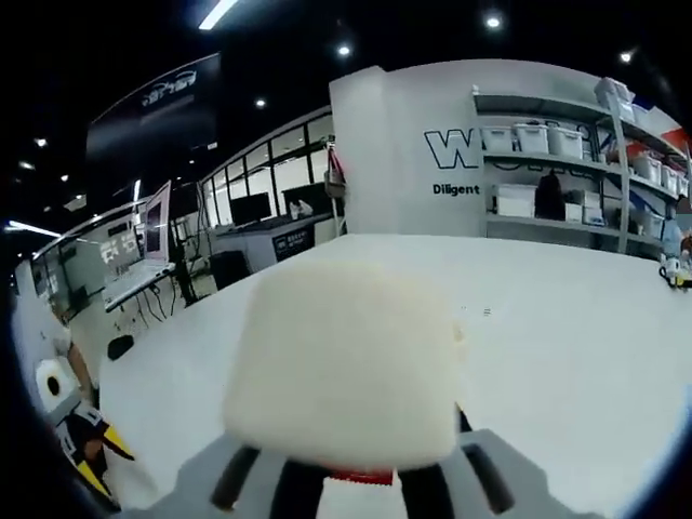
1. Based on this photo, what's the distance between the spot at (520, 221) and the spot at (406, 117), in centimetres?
Approximately 172.1cm.
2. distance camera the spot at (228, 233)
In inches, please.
Estimated at 96.2in.
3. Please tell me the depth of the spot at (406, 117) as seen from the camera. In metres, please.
It's 2.173m away.
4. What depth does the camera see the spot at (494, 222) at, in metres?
1.983m, roughly.
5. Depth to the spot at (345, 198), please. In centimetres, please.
Depth: 266.9cm.
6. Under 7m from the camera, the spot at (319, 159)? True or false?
true
